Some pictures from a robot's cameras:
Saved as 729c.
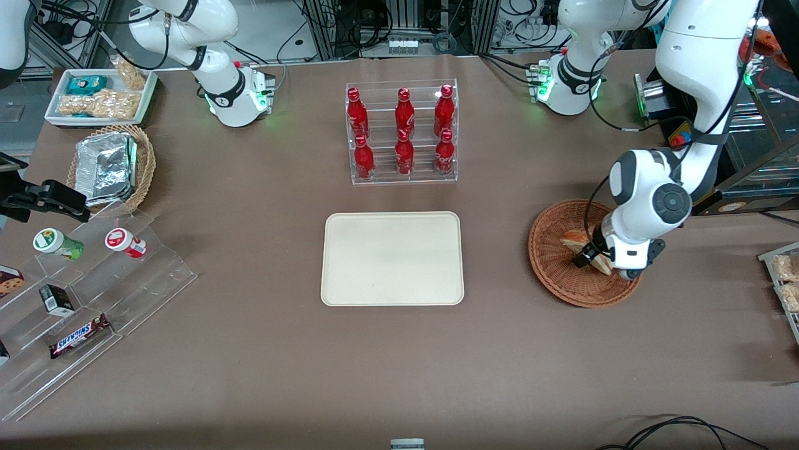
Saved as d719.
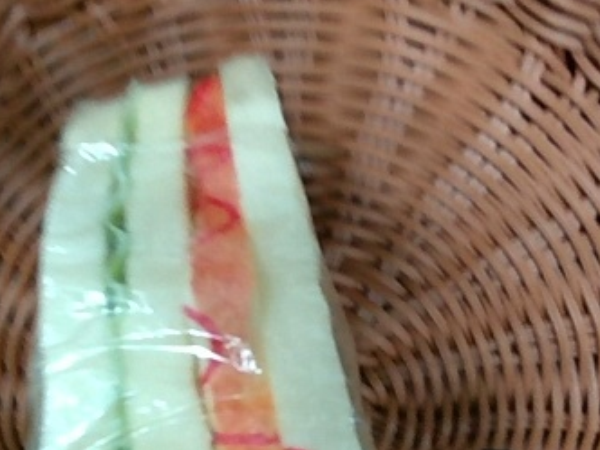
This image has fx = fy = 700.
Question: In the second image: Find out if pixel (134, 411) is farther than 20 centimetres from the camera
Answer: nope

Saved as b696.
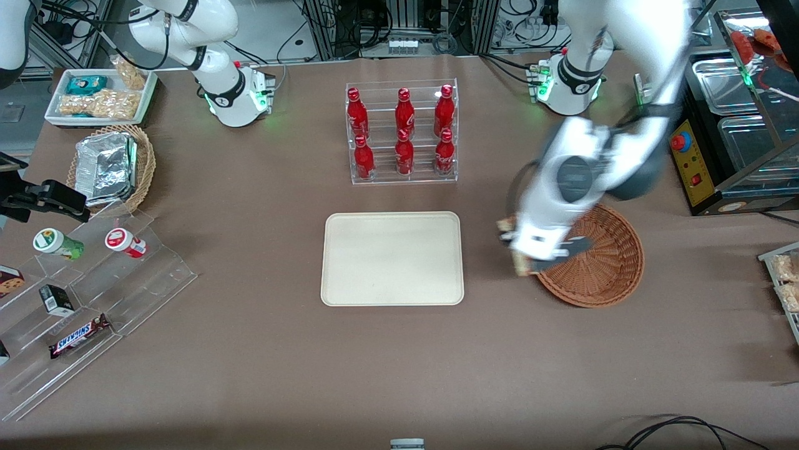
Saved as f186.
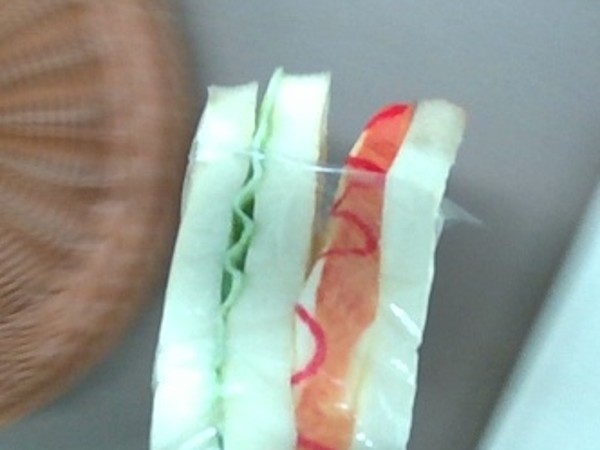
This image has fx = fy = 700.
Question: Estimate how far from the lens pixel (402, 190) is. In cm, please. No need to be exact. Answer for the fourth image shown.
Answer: about 12 centimetres

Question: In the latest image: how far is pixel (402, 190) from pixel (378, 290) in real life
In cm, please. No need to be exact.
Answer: about 2 centimetres

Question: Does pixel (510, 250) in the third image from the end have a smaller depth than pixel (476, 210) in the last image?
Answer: yep

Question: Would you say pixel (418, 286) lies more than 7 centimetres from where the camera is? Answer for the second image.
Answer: yep

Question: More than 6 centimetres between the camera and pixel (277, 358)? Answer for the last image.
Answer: yep

